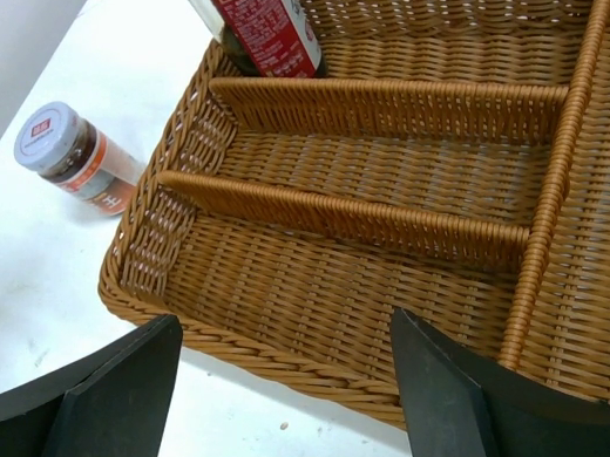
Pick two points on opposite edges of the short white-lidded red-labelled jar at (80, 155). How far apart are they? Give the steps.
Physical size ≈ 5.7 cm
Endpoints: (61, 187), (96, 129)
Size in the image = √((96 - 61)² + (187 - 129)²) = 68 px
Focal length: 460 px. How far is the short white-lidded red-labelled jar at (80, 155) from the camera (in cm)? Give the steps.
Distance from the camera = focal length · physical size / size in the image = 460 · 5.7 / 68 = 38.6 cm
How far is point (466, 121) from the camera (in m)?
0.29
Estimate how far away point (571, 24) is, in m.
0.30
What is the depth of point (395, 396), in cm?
21.4
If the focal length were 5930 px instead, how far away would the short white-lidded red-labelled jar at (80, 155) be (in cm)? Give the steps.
Distance from the camera = focal length · physical size / size in the image = 5930 · 5.7 / 68 = 497.1 cm
